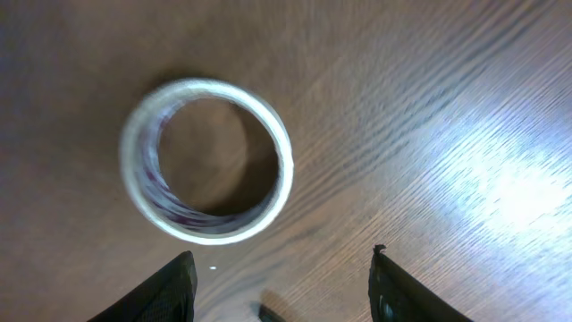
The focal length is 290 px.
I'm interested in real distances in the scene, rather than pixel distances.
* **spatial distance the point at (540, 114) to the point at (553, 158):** 0.030 m
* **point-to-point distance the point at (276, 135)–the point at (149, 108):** 0.072 m
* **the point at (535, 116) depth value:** 0.168 m
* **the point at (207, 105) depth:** 0.168 m
